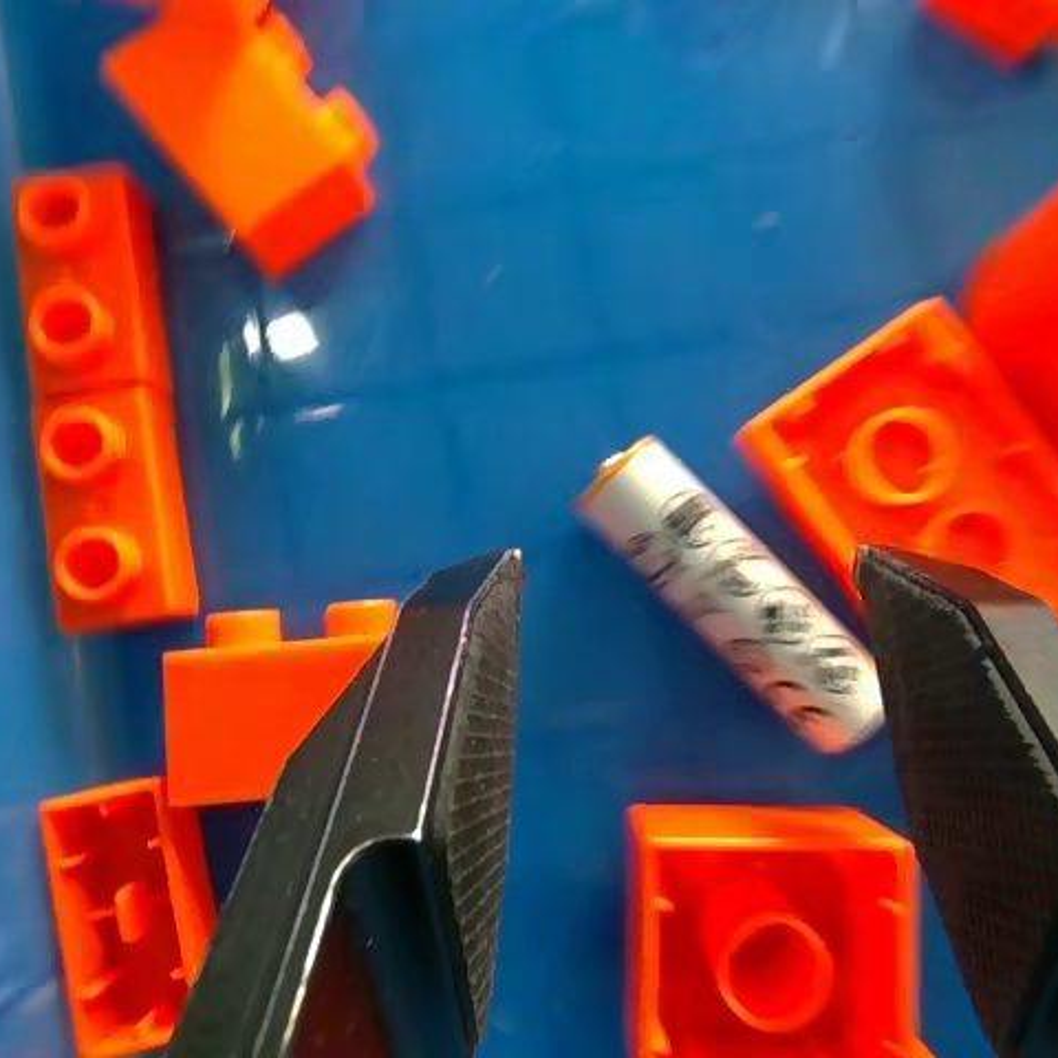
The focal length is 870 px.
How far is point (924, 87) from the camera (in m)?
0.140
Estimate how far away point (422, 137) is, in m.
0.141
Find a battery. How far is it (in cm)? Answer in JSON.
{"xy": [732, 596], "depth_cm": 11.5}
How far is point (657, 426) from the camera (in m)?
0.132
